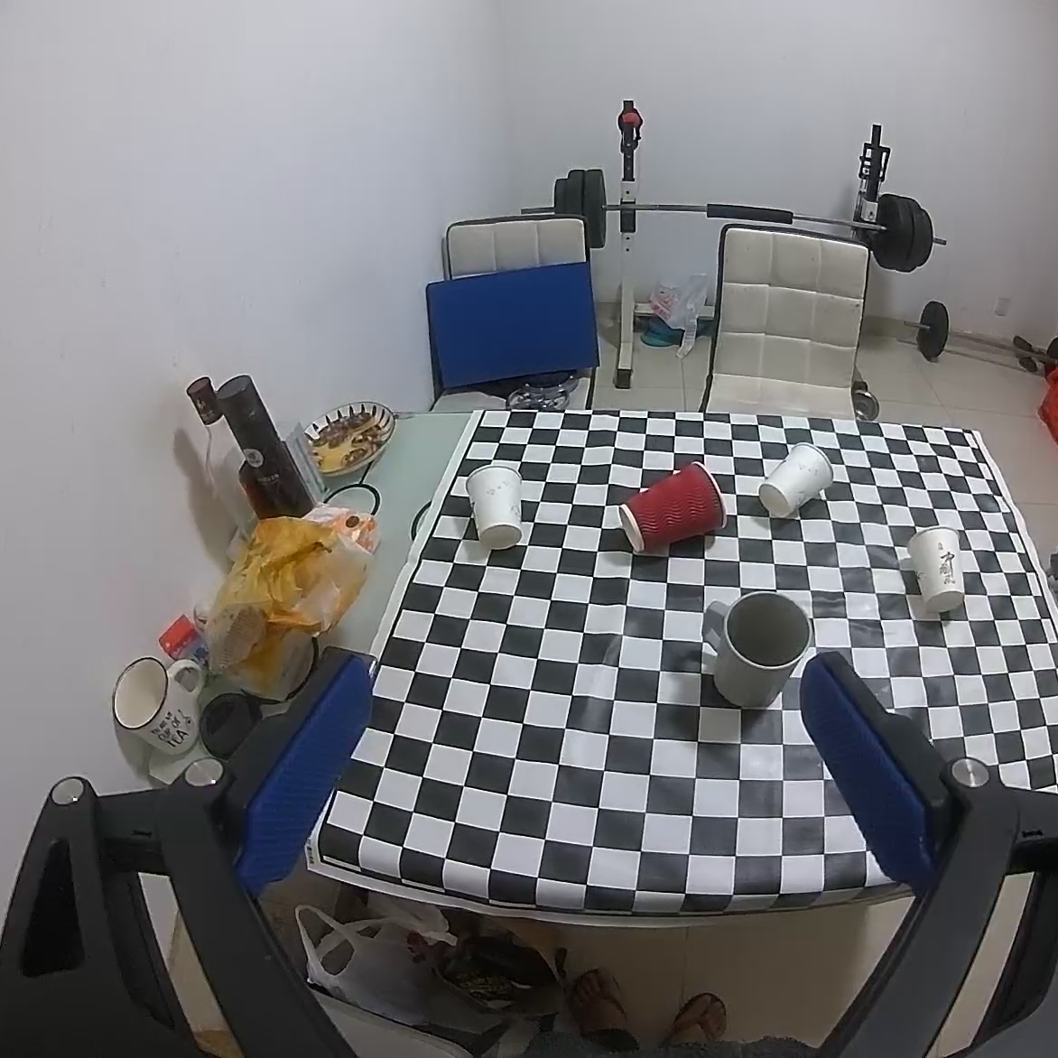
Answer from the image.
Which way, left or right, should the red ribbed paper cup at pixel (x=681, y=505) be dragged across the image to reach the dark bottle at pixel (x=270, y=465)?
Answer: left
The dark bottle at pixel (x=270, y=465): which way does the white paper cup at pixel (x=806, y=473) have to move to get there, right or left?
Answer: left
Estimate the width of the red ribbed paper cup at pixel (x=681, y=505): is it above 32 mm?
Answer: Yes
Can you tell me if the dish at pixel (x=350, y=436) is right or left of the white paper cup at pixel (x=806, y=473) in this shot?
Answer: left
